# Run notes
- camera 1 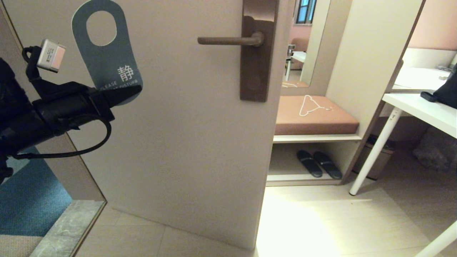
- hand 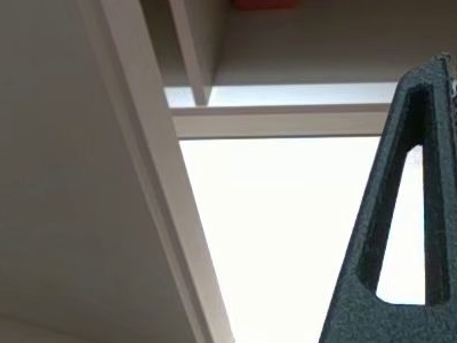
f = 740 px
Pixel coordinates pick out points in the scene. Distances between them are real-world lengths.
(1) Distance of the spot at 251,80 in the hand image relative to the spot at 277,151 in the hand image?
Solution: 13.8 cm.
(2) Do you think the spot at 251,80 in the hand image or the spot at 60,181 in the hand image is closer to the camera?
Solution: The spot at 60,181 in the hand image.
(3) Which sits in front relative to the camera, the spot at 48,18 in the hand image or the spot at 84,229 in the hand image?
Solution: The spot at 48,18 in the hand image.
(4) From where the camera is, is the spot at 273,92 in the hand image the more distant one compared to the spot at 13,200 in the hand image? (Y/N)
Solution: Y.
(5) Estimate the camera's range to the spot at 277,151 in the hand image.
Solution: 112.9 cm.
